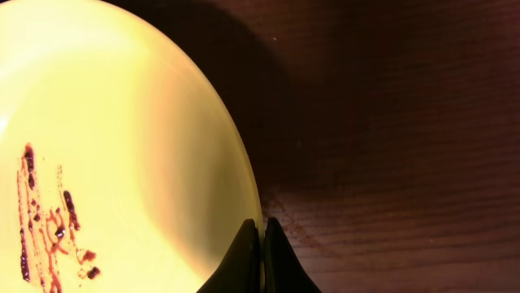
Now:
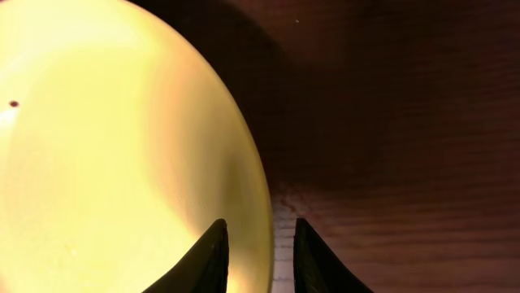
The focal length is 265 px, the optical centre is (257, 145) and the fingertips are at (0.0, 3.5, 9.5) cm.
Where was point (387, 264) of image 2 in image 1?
[367, 272]
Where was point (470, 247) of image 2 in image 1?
[446, 253]
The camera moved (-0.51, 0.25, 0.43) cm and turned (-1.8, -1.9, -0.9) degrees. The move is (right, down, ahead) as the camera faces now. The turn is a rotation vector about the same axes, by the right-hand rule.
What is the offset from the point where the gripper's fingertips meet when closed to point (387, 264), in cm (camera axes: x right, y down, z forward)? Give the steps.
Same point in image 1: (367, 272)
Lens distortion: small
With the camera's turn undone = (367, 272) rotated by (1.8, 1.9, 0.9) degrees = (374, 265)
Disparity in x = 374 - 387 = -13 px
Pixels from centre = 374 - 257 = 117 px
Depth = (focal length * move right - pixels from centre * move ahead) / disparity = (265 * (-0.51) - 117 * 0.43) / (-13) = (-135.15 - 50.31) / (-13) = -185.46 / (-13) = 14.3 cm
Right of the camera = (x - centre x) * depth / focal length = (387 - 257) * 14.3 / 265 = 7.0 cm
Down from the camera = (y - centre y) * depth / focal length = (264 - 145) * 14.3 / 265 = 6.4 cm
Offset = (right, down, depth) - fingertips = (7.0, 6.4, 14.3) - (0.0, 3.5, 9.5) = (7.0, 2.9, 4.8) cm
Would the fingertips close on that exact spot? no
